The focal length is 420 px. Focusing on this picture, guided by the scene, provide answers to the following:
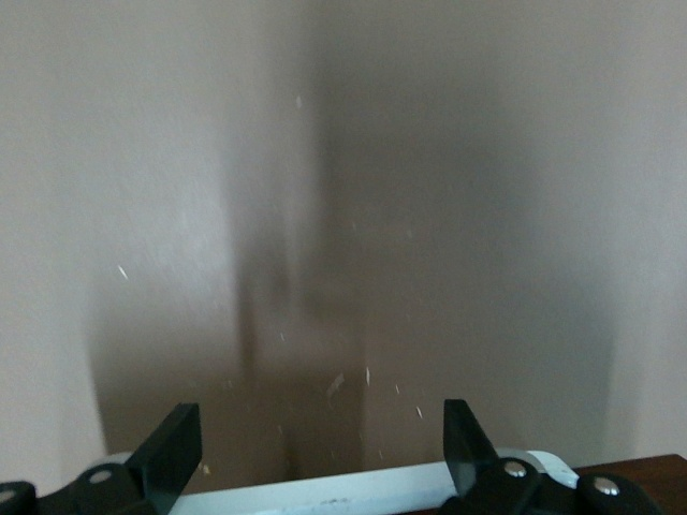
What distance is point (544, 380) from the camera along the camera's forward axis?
0.994ft

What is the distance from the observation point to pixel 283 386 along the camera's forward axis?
275mm

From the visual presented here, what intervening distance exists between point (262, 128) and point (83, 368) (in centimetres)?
18.4

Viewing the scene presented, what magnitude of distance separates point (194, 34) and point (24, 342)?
0.206 meters

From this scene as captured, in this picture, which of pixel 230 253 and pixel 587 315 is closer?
pixel 230 253

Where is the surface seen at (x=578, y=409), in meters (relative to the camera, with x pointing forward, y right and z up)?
(0.312, 0.175, -0.111)

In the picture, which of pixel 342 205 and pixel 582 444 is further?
pixel 582 444

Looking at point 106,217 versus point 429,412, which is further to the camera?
point 429,412

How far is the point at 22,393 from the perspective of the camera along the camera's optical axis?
0.252m

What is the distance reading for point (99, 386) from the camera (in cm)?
25.8

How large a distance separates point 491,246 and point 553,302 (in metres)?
0.064

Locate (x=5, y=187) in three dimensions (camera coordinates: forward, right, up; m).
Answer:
(0.229, -0.189, 0.042)

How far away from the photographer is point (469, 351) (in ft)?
0.950

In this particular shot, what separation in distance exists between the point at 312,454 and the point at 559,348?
7.56 inches

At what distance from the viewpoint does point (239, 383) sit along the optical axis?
0.888ft

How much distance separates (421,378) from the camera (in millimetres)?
288

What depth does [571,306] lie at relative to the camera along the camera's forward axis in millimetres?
294

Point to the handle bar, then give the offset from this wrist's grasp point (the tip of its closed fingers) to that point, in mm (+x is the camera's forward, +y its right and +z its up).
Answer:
(323, 497), offset (-28, 3, -15)
